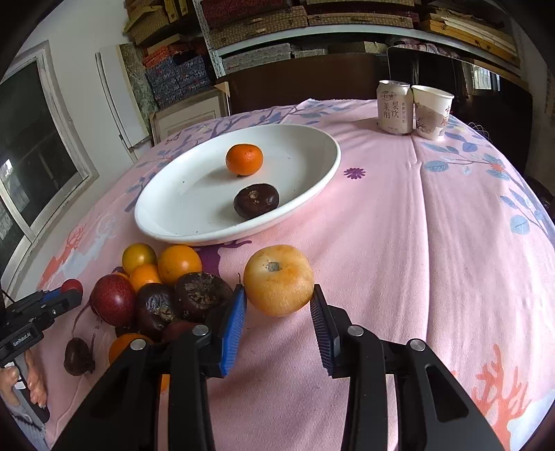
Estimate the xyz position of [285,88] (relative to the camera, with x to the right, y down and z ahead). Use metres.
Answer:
(0.033, -0.771, 0.921)

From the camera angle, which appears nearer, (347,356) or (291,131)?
(347,356)

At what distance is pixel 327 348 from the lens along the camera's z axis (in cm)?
7.3

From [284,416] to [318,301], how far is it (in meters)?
0.072

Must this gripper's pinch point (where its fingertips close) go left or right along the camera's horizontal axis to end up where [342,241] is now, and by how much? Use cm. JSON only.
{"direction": "right", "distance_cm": 5.0}

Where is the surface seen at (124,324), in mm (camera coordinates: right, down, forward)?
(-111, 63, 114)

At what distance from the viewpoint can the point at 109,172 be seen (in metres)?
0.998

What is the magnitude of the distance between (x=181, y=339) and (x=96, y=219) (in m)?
0.420

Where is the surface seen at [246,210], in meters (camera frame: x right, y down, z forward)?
(-0.028, -0.023, 0.182)

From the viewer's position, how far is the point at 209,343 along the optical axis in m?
0.072

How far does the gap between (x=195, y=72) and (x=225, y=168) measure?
1.263 meters

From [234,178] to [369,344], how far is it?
0.805ft

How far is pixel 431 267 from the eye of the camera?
12.7 centimetres

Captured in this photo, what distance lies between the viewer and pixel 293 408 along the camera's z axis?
9.1 centimetres

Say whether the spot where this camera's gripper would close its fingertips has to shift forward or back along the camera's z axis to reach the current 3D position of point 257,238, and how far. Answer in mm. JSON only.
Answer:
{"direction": "forward", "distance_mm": 59}

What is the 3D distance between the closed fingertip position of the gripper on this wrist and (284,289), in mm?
25

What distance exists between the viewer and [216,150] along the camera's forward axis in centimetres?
32.1

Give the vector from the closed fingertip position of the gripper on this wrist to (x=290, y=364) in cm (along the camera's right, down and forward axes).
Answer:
(0.6, 4.0, -1.8)

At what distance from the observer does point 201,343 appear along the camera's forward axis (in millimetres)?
69

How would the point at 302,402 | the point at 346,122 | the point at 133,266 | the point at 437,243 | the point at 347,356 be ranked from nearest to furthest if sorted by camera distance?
the point at 347,356
the point at 302,402
the point at 437,243
the point at 133,266
the point at 346,122

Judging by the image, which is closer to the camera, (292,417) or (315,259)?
(292,417)

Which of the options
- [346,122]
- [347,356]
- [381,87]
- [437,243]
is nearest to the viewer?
[347,356]

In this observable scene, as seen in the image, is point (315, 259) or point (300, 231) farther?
point (300, 231)

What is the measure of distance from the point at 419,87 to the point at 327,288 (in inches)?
14.01

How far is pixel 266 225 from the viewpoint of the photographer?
0.160 metres

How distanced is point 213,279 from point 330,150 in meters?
0.182

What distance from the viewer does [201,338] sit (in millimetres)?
70
